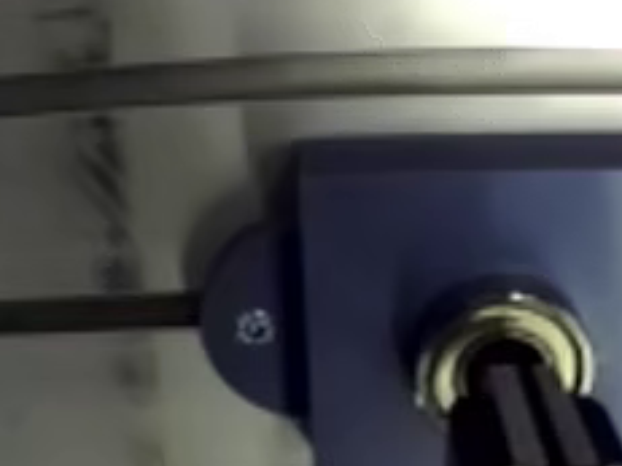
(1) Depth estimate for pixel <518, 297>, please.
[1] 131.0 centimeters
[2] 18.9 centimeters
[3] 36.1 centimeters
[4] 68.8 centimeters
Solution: [2]
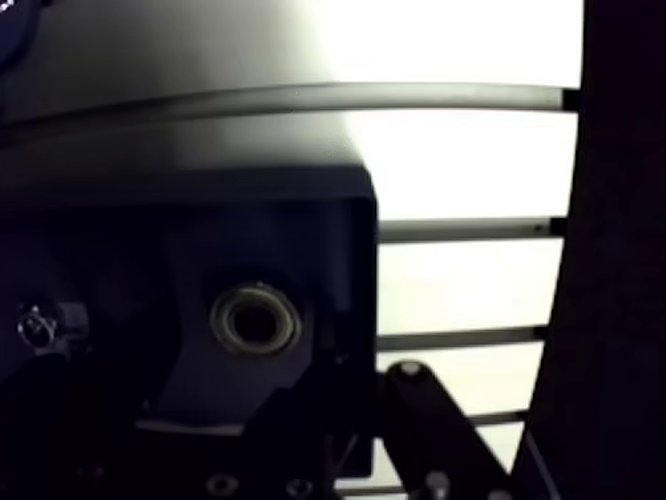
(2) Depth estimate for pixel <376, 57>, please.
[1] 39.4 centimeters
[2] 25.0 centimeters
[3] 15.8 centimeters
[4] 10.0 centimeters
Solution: [3]
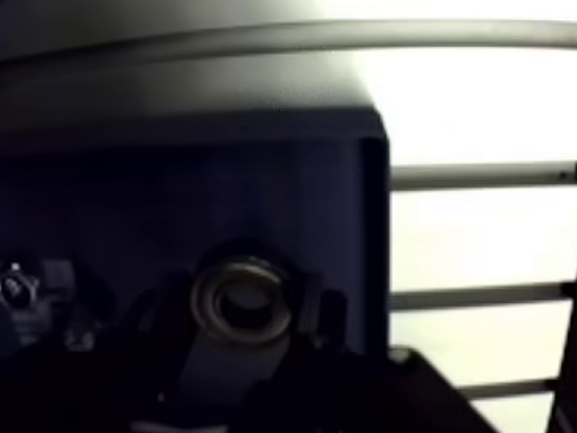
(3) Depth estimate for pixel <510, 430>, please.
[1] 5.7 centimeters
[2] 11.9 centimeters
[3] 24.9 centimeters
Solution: [3]
